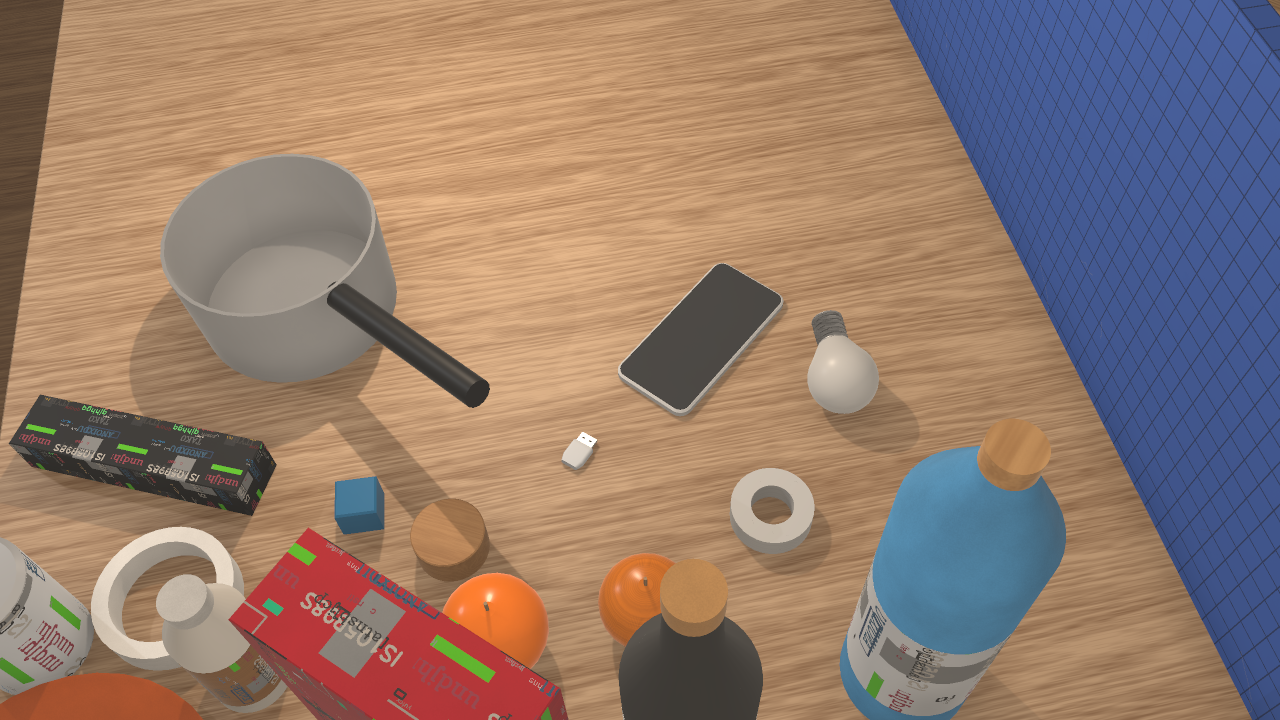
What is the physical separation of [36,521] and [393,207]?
394mm

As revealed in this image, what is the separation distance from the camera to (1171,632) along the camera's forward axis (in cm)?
78.5

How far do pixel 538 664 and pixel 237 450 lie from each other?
0.28 meters

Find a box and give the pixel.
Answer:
(145, 454)

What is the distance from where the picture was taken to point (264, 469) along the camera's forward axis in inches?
33.81

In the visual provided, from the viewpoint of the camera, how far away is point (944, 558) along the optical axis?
557 millimetres

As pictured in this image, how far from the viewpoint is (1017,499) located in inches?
20.81

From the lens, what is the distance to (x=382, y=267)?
36.11 inches

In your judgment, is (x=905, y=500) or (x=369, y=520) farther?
(x=369, y=520)

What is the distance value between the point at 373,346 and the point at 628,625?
1.140 feet

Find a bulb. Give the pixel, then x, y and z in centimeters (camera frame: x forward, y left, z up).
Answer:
(840,367), at (85.3, -15.3, -0.6)

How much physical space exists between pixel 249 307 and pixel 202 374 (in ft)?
0.23

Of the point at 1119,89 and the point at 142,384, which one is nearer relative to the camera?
the point at 1119,89

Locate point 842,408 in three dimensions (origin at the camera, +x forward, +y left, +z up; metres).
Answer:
(0.863, -0.156, -0.037)

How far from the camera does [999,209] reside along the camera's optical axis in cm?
100.0

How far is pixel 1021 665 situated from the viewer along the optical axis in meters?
0.77

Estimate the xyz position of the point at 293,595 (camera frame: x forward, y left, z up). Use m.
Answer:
(0.589, 0.183, -0.124)

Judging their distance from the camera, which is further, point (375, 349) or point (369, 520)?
point (375, 349)

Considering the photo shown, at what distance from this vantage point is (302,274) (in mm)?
981
